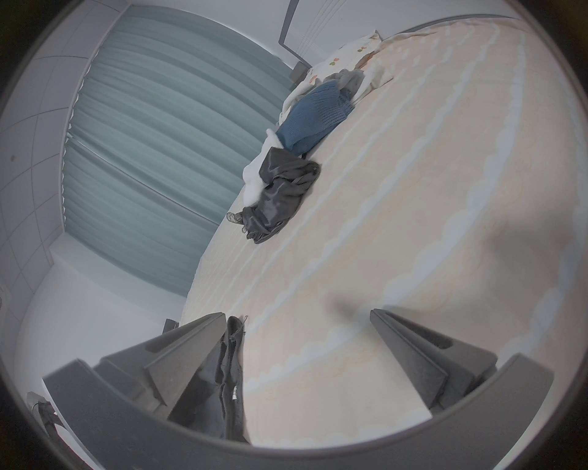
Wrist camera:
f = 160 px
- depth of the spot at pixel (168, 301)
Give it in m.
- 2.006 m
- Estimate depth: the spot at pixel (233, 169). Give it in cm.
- 142.7 cm
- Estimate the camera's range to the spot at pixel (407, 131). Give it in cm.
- 13.5 cm
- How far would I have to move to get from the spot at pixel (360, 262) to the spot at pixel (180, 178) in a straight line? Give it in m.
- 1.801 m
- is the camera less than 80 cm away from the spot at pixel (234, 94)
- No
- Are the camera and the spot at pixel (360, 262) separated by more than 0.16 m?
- No
